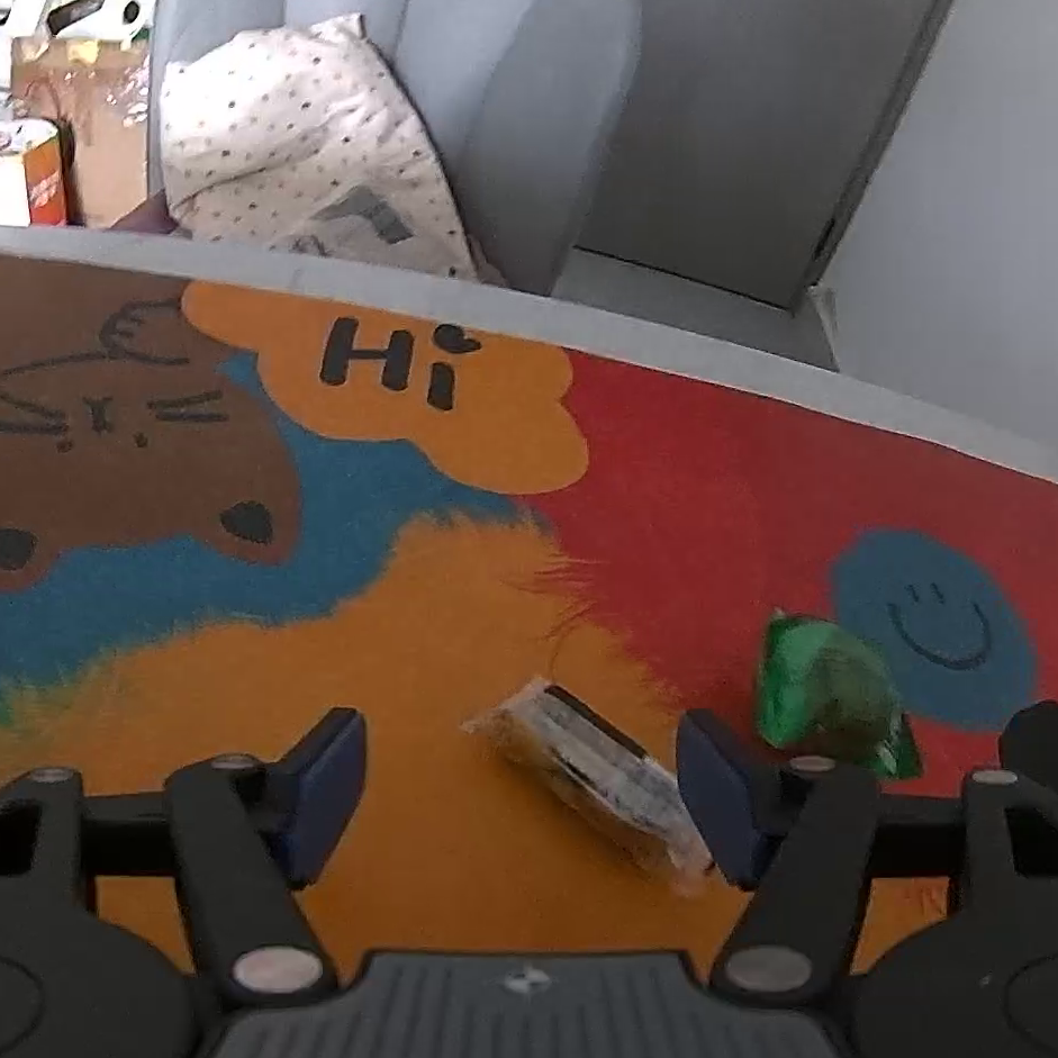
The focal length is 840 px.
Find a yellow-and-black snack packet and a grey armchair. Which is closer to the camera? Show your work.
Yellow-and-black snack packet: pixel (597, 769), depth ≈ 19.0 cm
Grey armchair: pixel (412, 55), depth ≈ 74.7 cm
Comparison: 19.0 < 74.7
Closer: yellow-and-black snack packet
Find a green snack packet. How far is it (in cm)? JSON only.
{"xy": [833, 696], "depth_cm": 20.5}
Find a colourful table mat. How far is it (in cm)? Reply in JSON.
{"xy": [423, 606], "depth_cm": 23.3}
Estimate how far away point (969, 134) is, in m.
1.240
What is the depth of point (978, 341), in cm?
117.5
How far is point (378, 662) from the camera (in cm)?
21.7
